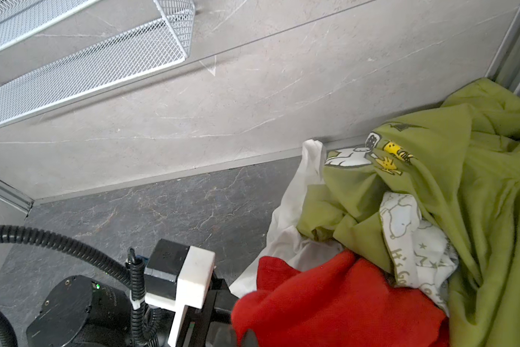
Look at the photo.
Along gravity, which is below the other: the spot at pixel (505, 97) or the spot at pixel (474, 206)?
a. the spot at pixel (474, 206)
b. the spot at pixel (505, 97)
b.
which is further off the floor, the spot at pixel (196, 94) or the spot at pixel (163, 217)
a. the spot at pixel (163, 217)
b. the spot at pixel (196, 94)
b.
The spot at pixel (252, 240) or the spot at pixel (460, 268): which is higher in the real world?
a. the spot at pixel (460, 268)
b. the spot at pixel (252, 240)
a.
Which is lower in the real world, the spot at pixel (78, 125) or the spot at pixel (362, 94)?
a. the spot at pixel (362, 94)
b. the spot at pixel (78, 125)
a.
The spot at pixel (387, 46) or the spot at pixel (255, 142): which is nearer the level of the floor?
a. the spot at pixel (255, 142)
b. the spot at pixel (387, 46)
a.
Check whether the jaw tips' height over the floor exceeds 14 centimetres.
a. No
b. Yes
b.
